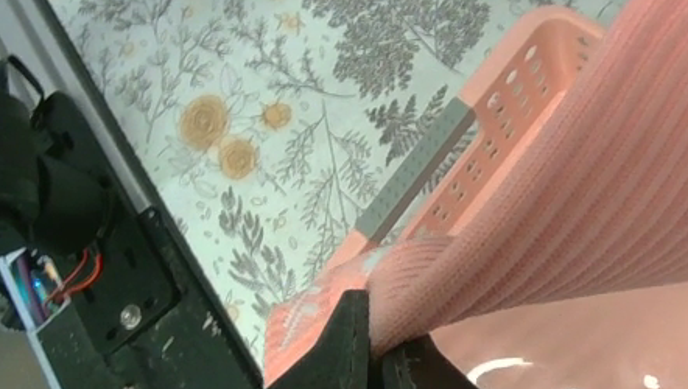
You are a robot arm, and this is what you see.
<question>Estimate how far from the lens the spot at pixel (656, 161) is. [centimeters] Just the number.</question>
<answer>11.1</answer>
<question>Please estimate how far the spot at pixel (656, 161) lies from the spot at pixel (296, 145). [centimeters] Just the number.</question>
<answer>34.5</answer>
<question>How do the spot at pixel (461, 49) and the spot at pixel (554, 41) compare, which is closer to the camera?</question>
<answer>spot at pixel (554, 41)</answer>
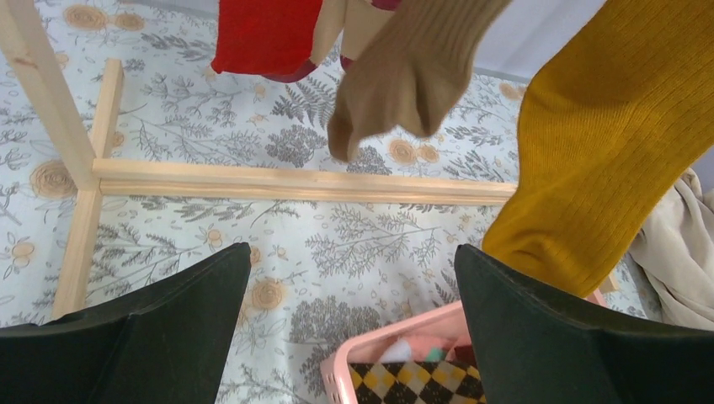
<question>Estimate how far from the lens the spot at pixel (173, 172) is. [centimeters] Just the number.</question>
<answer>30.4</answer>
<question>Please estimate how far the spot at pixel (173, 172) lies from the spot at pixel (537, 39). [centimeters] Just the number.</question>
<answer>60.9</answer>
<question>How do the spot at pixel (537, 39) and the spot at pixel (39, 305) compare, which is closer to the camera?</question>
<answer>spot at pixel (39, 305)</answer>
